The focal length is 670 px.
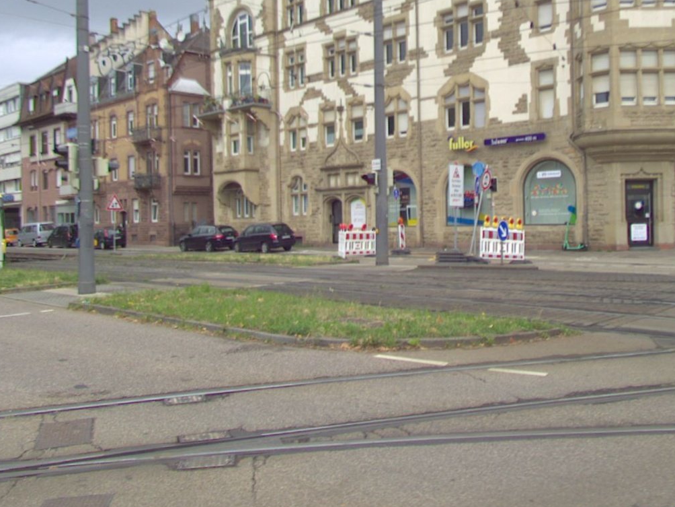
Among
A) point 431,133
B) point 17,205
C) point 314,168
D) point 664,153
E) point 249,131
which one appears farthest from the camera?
point 17,205

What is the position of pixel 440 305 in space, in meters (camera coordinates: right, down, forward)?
(1.80, 0.87, 11.59)

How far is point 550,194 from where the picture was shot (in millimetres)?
27969

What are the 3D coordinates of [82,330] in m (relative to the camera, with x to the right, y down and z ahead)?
(-3.76, 1.10, 10.21)

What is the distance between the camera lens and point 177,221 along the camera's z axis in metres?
50.0

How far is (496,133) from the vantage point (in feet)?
96.2

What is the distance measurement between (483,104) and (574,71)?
15.6 ft

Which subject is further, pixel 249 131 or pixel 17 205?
pixel 17 205

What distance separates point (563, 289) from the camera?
44.5 ft

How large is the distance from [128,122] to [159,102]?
18.2 ft

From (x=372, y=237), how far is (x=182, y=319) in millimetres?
19343

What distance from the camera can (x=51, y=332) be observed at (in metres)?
10.1

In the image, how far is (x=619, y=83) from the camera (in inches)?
963

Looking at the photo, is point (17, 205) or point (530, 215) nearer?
point (530, 215)

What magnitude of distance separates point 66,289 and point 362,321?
1003 cm

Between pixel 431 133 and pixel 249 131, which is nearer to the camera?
pixel 431 133

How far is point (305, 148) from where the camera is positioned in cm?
3849

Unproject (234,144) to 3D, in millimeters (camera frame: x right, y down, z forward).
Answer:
(-6631, -6896, 43555)

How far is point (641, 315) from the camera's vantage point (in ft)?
32.5

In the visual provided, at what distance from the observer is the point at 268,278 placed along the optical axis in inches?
724

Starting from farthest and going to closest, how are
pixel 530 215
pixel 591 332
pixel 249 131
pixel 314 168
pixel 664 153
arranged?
pixel 249 131
pixel 314 168
pixel 530 215
pixel 664 153
pixel 591 332

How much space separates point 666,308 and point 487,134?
20.3m

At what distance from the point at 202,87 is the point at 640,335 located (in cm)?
4714
